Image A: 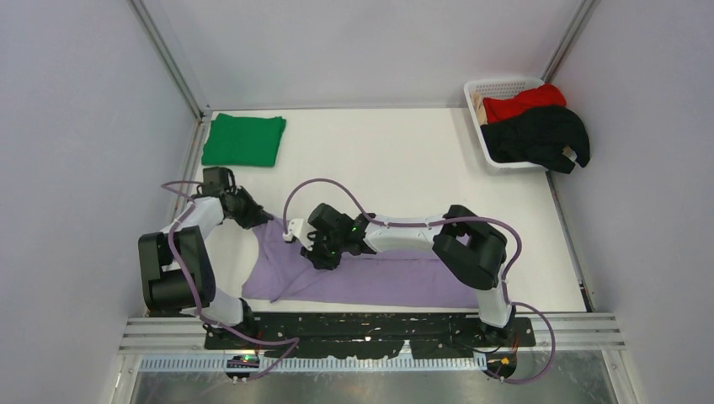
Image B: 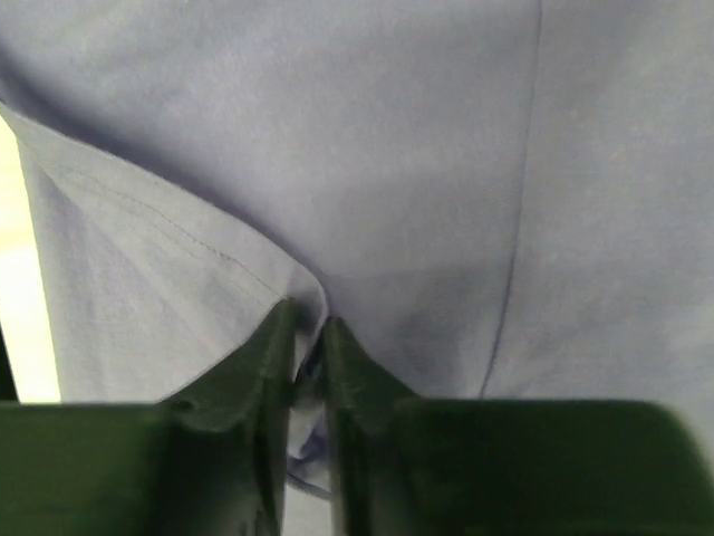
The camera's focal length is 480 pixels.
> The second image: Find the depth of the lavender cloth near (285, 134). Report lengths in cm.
~15.0 centimetres
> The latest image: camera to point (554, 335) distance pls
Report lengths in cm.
~15.5 centimetres
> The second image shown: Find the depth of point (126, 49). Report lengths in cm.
~14.5 centimetres
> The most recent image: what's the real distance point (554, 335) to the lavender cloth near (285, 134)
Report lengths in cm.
~10.4 centimetres
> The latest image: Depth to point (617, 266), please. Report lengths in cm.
~14.9 centimetres
